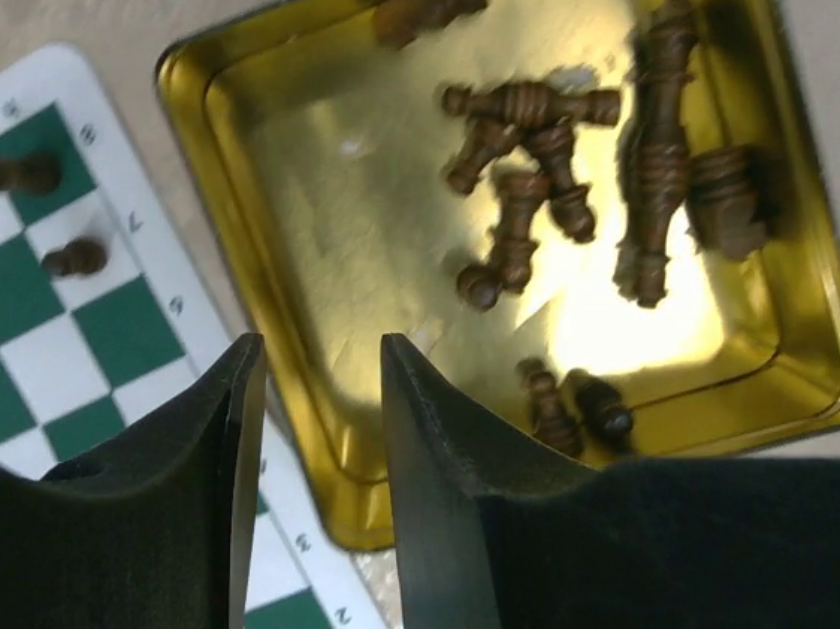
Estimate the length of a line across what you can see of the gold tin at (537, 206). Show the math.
Real size ~ 16.8 cm
Opposite edges: (238, 286), (810, 134)
Apparent size = sqrt((810 - 238)**2 + (286 - 134)**2) = 592 px
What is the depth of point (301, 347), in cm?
25.2
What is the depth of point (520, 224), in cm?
22.4
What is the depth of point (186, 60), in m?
0.196
